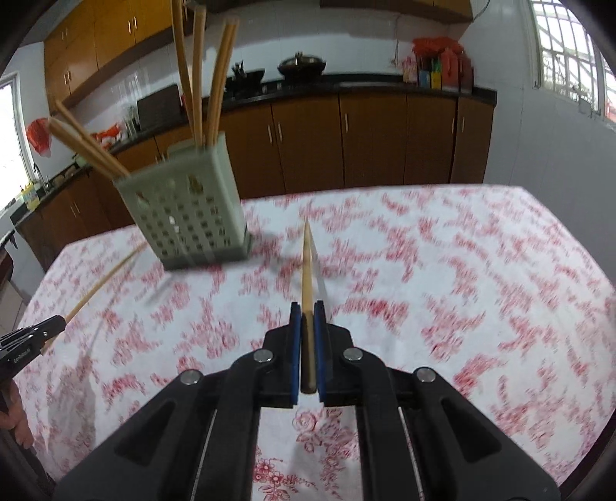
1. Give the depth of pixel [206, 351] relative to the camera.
The depth is 7.5 inches.
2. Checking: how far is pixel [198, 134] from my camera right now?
I'd say 6.9 inches.
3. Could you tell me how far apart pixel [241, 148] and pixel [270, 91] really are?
~15.6 inches
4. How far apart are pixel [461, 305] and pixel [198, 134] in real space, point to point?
Looks like 11.6 inches.
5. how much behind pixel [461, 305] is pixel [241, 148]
It's 42.2 inches deeper.
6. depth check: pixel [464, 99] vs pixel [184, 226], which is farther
Pixel [464, 99] is further.
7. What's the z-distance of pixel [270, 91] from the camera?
Roughly 45.5 inches from the viewpoint.
